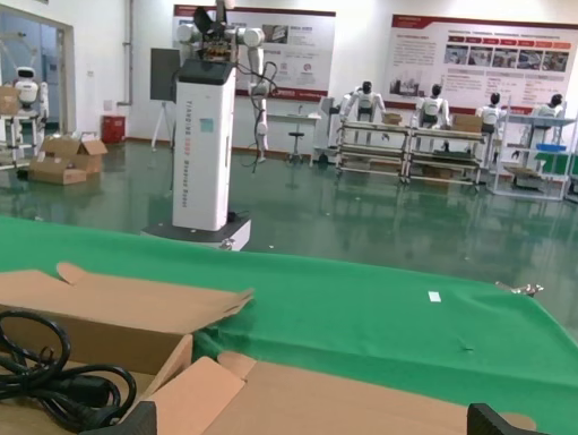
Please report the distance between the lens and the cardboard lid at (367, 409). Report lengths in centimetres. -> That's 41.1 centimetres.
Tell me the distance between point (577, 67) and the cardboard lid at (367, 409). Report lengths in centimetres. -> About 702.4 centimetres apart.
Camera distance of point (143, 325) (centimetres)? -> 46.1 centimetres from the camera.
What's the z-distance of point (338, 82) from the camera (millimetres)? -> 6508 millimetres from the camera.
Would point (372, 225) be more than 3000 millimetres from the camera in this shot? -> Yes
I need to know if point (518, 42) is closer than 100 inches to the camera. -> No
